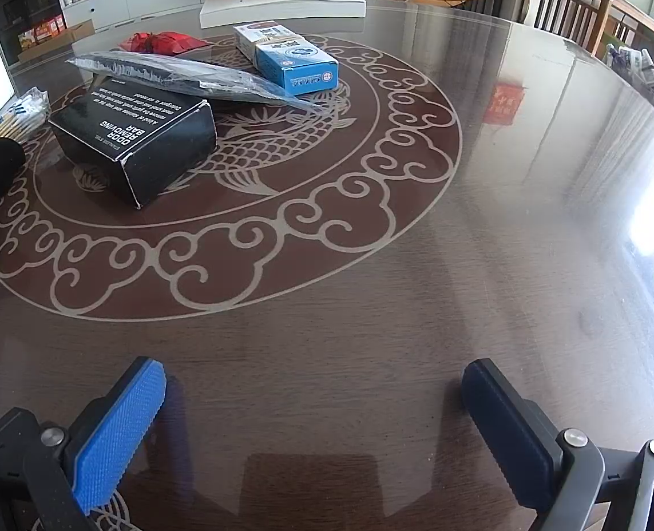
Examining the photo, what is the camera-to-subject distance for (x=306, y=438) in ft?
0.34

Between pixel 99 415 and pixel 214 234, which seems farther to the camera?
pixel 214 234

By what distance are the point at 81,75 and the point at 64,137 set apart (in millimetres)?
225

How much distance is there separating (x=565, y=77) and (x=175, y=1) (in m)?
2.87

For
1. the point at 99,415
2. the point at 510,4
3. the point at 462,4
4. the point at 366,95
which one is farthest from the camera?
the point at 462,4

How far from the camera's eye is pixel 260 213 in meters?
0.16

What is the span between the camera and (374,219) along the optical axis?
16.1 centimetres

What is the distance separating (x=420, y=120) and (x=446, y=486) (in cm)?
20.8

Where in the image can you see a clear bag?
(191, 75)

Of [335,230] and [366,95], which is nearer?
[335,230]

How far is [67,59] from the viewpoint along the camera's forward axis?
1.109ft

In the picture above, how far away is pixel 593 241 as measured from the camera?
0.16 metres

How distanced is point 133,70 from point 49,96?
20.3 cm

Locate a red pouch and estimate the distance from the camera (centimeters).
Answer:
(163,40), 25.8 centimeters

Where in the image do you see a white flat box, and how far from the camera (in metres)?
(283,0), 0.341 metres

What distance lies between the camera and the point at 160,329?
0.12m

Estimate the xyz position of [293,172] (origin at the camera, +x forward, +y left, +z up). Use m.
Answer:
(0.178, 0.017, 0.048)

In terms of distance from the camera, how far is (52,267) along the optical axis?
0.451ft

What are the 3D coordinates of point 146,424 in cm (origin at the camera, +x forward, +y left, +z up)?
(9.0, 5.5, -4.9)

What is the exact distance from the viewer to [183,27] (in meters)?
0.35
